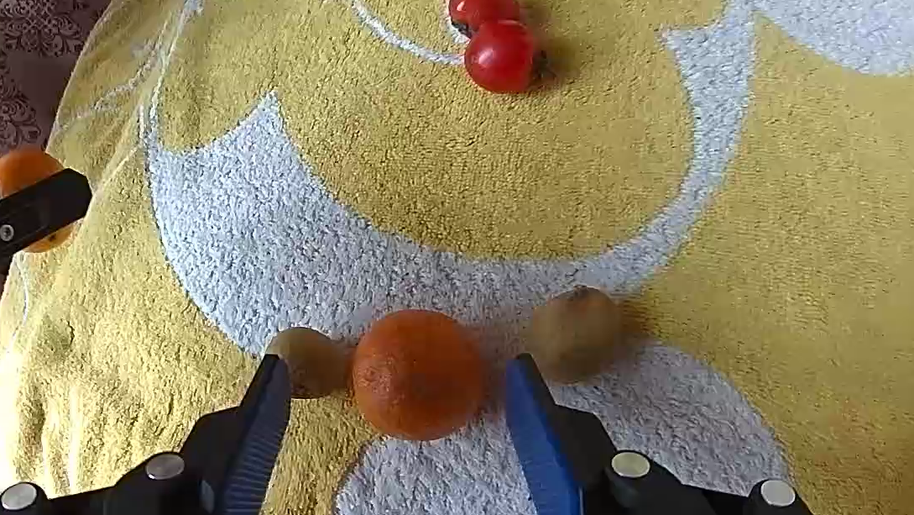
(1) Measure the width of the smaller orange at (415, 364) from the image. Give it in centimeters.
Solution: My estimate is 3.8 cm.
